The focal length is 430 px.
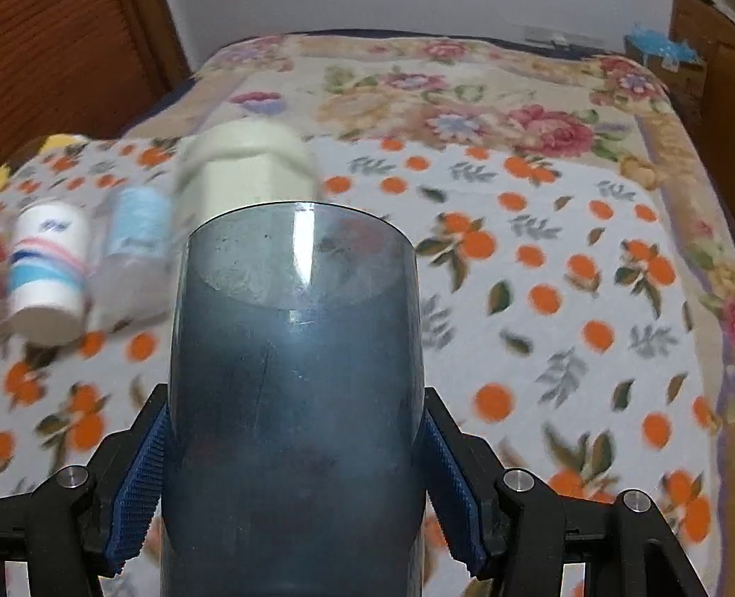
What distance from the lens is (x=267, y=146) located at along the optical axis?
0.217 metres

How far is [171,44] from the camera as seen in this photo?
6.121 ft

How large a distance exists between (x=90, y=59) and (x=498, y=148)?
104.3 cm

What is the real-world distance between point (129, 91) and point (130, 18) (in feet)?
0.776

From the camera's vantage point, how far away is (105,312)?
0.258 meters

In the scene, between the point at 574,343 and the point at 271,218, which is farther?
the point at 574,343

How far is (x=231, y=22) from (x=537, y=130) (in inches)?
73.01

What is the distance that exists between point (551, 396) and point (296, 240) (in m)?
0.180

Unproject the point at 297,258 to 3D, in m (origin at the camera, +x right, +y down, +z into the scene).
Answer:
(-0.014, -0.008, 0.089)

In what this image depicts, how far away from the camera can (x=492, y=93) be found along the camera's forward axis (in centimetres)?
93.0

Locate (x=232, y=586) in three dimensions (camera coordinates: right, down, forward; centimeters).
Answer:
(-2.3, 5.5, 6.6)

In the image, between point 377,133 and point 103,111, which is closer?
point 377,133

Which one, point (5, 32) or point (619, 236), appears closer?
point (619, 236)

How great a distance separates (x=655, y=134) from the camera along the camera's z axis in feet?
2.607

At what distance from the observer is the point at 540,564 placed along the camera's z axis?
0.186 ft

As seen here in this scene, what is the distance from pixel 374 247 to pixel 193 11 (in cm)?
249.1

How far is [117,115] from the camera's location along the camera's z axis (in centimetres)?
101.0

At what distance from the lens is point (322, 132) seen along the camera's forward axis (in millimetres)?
844

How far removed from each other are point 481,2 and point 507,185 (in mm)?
1884

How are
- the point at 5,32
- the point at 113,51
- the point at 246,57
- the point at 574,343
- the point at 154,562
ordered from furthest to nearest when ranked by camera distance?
the point at 246,57, the point at 113,51, the point at 5,32, the point at 574,343, the point at 154,562

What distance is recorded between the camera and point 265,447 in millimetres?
75

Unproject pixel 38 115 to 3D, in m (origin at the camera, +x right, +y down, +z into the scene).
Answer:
(-0.758, -0.434, 0.734)

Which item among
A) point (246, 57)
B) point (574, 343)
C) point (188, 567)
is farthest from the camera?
point (246, 57)
